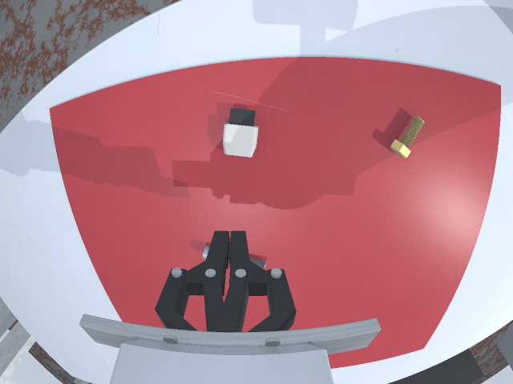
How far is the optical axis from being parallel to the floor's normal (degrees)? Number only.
21
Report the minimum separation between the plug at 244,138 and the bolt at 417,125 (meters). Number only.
0.082
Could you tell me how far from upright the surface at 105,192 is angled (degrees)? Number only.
90
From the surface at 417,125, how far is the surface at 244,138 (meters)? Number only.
0.106
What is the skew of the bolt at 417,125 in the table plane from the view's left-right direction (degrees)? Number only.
58
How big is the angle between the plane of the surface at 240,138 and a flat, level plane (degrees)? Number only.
0
